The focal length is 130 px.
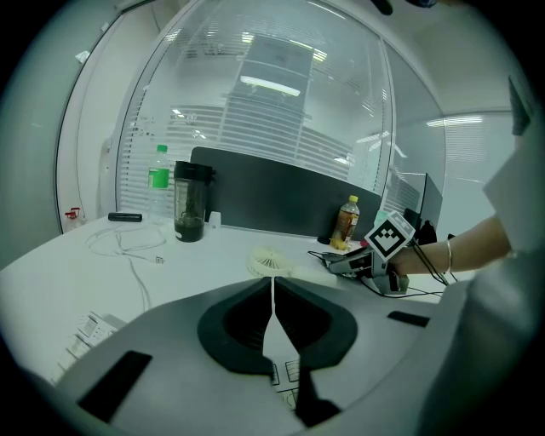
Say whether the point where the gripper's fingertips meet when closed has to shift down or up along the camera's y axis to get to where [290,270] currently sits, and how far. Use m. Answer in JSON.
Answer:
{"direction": "down", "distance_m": 0.051}

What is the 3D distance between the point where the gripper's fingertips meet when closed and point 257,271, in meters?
0.126

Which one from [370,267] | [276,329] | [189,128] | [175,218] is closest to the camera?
[276,329]

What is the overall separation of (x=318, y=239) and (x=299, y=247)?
130 millimetres

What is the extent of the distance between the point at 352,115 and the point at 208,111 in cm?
63.1

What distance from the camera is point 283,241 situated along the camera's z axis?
0.425 metres

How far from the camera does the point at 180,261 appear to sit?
221mm

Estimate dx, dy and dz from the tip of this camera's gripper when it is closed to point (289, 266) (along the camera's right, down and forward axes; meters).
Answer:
(0.028, 0.045, 0.130)

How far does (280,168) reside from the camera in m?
0.394

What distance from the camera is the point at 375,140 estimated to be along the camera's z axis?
0.498 meters

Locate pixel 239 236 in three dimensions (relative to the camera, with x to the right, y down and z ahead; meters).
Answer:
(-0.100, 0.061, 0.393)

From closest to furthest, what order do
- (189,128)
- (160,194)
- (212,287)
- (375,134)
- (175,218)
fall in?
(212,287)
(175,218)
(160,194)
(189,128)
(375,134)

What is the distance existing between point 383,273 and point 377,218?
472 mm

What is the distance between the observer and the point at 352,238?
0.536m

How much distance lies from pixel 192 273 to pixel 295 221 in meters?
0.354

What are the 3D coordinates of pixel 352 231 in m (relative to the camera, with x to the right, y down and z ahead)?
(0.299, 0.053, 0.424)

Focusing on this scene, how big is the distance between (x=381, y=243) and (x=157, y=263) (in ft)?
1.402

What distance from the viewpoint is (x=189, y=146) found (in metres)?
0.383

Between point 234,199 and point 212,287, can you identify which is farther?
point 234,199

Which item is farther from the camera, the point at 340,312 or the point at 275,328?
the point at 275,328

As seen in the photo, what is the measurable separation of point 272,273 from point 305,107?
598 millimetres

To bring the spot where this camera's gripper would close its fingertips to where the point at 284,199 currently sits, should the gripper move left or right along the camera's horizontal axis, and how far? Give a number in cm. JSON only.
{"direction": "right", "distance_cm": 3.7}

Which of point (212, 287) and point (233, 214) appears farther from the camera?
point (233, 214)

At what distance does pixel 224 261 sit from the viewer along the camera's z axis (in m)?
0.259

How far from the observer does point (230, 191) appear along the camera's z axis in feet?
1.271

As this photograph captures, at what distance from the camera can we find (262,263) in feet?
0.754

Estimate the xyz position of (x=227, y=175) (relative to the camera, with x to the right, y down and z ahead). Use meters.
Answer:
(-0.134, -0.126, 0.372)
